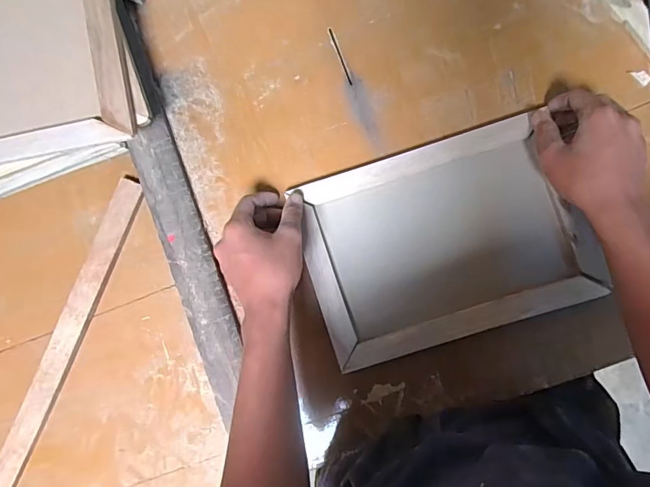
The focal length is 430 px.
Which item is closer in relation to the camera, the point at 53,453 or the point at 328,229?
the point at 328,229

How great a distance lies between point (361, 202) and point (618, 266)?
24.1 centimetres

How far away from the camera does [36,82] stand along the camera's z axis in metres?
0.441

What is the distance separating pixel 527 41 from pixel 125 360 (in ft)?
1.895

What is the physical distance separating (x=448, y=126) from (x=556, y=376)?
29.6 cm

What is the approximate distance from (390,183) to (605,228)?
8.01 inches

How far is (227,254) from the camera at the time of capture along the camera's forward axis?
412 mm

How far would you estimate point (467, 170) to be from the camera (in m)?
0.449

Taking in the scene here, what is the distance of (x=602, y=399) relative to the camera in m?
0.483

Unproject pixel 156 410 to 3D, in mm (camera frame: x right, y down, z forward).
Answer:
(-194, 192, 518)

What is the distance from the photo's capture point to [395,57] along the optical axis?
463mm

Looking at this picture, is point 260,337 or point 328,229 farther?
point 328,229

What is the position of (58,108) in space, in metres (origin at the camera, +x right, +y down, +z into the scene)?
(-0.272, -0.139, 0.439)

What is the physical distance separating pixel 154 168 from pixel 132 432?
305mm

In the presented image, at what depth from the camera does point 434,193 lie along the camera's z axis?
1.496 feet

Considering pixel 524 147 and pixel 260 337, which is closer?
pixel 260 337

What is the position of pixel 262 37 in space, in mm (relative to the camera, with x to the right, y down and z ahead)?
(-72, -237, 479)

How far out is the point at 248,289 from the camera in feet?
1.282

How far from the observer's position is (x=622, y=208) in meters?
0.342

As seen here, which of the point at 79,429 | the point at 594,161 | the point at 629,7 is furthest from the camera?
the point at 79,429

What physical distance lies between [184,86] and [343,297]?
304 millimetres

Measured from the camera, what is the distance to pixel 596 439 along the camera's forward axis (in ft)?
1.361

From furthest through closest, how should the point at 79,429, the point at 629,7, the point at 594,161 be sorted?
the point at 79,429 > the point at 629,7 > the point at 594,161
